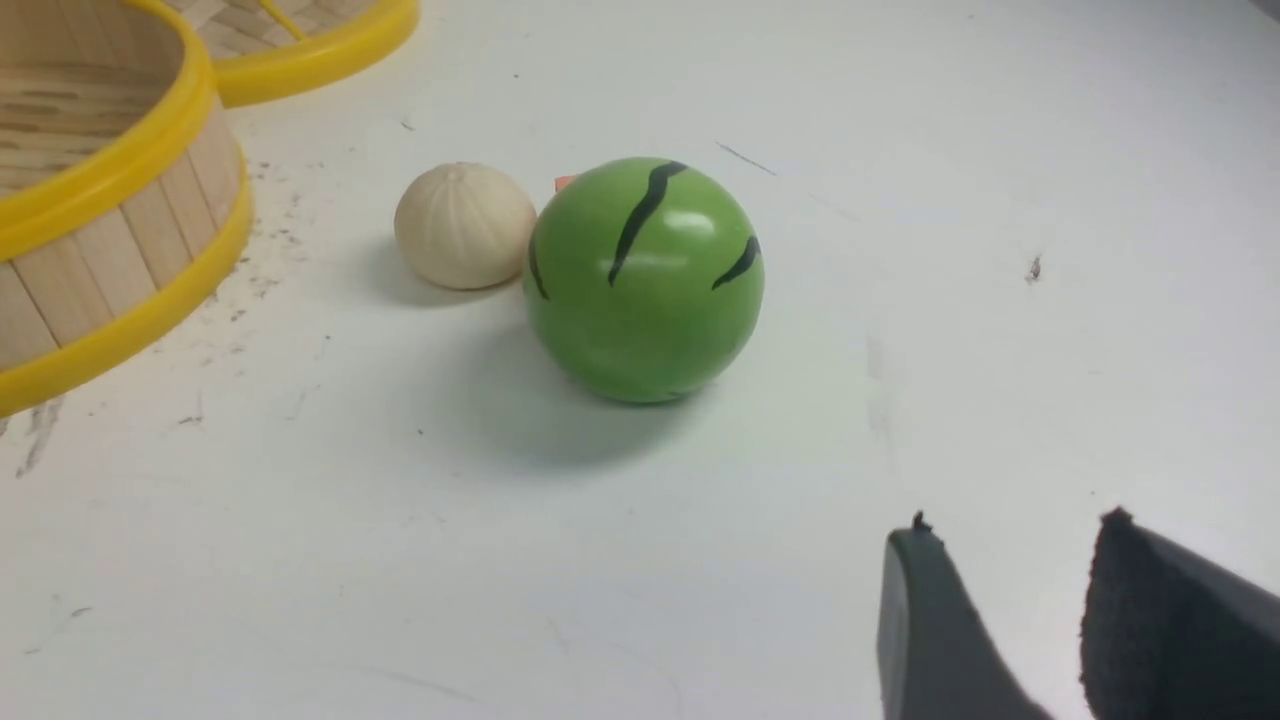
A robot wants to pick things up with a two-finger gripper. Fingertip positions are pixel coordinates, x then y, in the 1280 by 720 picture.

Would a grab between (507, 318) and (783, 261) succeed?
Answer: Yes

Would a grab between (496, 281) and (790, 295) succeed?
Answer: Yes

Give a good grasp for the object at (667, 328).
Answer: [[499, 279], [787, 285]]

